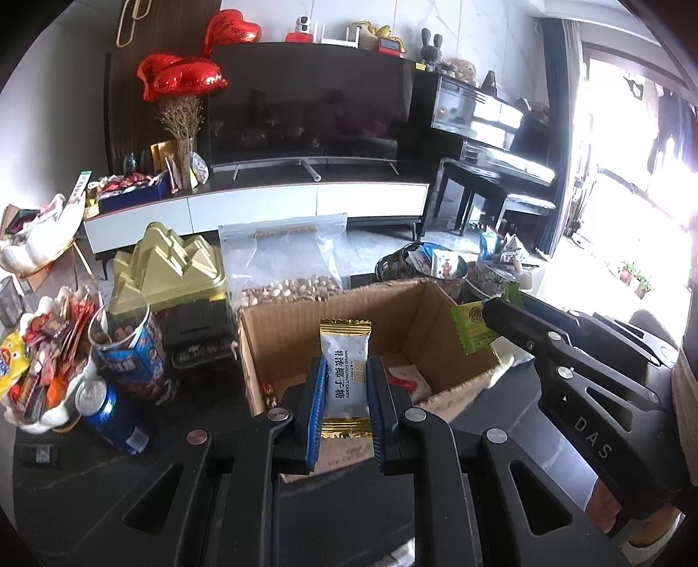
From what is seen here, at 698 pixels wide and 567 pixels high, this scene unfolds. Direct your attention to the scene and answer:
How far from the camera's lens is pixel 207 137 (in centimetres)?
109.4

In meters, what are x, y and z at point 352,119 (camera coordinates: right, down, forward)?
(0.042, -1.044, 1.331)

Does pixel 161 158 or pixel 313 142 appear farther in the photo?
pixel 313 142

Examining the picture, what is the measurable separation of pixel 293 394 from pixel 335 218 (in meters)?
0.35

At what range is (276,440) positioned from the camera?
0.07 m

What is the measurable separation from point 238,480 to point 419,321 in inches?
13.34

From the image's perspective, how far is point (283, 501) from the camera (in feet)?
0.77

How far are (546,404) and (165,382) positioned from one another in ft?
1.29

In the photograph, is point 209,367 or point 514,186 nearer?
point 209,367

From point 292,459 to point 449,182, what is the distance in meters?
2.30

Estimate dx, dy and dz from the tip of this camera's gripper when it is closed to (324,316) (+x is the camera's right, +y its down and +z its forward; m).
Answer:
(-0.023, -0.012, 0.173)

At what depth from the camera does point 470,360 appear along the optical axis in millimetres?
278

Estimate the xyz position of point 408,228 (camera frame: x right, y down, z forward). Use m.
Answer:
(0.438, -0.467, 1.776)

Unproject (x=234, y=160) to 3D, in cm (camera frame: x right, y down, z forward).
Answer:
(-61.9, -75.9, 127.0)

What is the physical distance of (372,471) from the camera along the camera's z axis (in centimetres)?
27.6

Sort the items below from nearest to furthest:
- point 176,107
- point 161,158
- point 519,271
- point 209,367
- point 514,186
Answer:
point 209,367
point 519,271
point 176,107
point 161,158
point 514,186

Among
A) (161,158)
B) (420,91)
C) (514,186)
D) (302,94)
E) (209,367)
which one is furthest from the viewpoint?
(514,186)

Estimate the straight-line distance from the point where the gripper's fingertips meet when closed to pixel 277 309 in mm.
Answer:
160

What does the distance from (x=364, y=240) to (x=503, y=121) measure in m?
1.44

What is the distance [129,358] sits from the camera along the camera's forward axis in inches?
9.02

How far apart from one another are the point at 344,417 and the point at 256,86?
154.7 centimetres

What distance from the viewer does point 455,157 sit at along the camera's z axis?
4.094 ft

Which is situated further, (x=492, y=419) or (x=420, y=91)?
(x=420, y=91)

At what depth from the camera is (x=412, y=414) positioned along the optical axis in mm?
80

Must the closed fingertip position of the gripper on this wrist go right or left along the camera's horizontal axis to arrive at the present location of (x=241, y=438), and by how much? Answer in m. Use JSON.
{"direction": "left", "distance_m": 0.031}

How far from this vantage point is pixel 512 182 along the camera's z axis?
1.50m

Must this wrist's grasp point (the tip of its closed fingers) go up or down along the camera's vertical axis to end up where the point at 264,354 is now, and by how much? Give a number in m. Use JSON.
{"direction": "down", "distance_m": 0.036}
